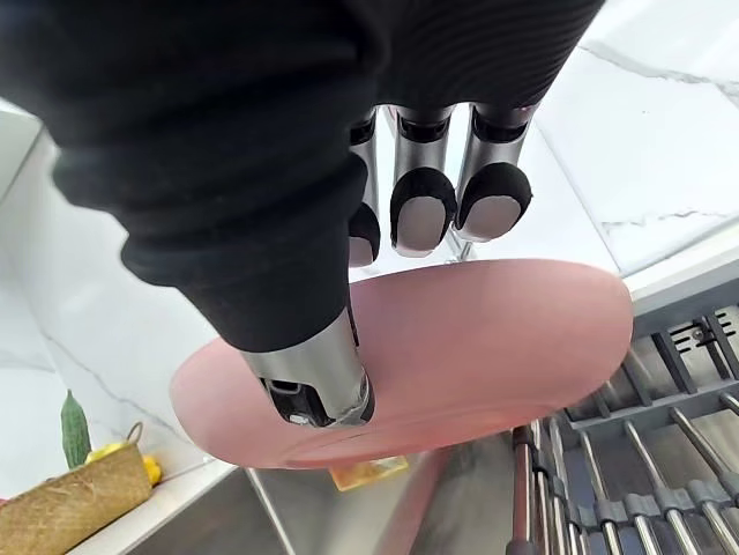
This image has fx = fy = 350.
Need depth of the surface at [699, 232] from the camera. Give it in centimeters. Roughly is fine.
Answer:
Approximately 37 centimeters.
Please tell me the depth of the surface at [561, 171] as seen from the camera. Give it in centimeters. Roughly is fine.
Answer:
The depth is 41 centimeters.
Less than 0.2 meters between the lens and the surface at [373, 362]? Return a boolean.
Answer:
True
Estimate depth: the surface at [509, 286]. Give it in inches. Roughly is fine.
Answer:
Estimated at 4 inches.
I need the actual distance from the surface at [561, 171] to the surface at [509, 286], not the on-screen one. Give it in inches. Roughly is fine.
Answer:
Around 15 inches, point to point.
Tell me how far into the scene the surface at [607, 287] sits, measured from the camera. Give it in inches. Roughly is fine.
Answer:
Looks like 5 inches.
